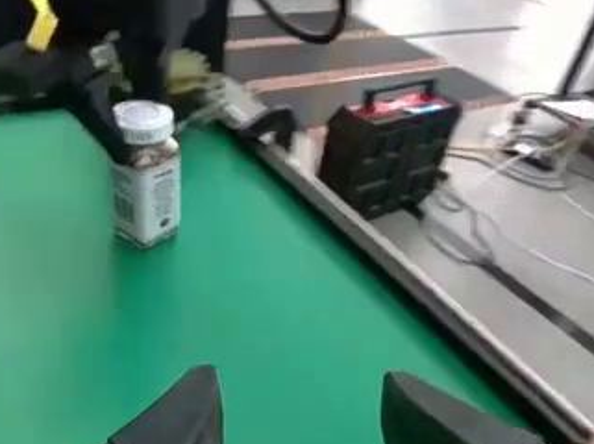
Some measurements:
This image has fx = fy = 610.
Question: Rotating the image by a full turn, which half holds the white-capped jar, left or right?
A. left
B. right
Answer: A

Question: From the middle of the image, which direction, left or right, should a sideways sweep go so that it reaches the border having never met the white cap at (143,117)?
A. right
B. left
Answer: A

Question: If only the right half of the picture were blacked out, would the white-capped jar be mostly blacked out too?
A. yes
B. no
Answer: B

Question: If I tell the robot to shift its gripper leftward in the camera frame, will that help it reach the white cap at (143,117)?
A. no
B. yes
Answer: B

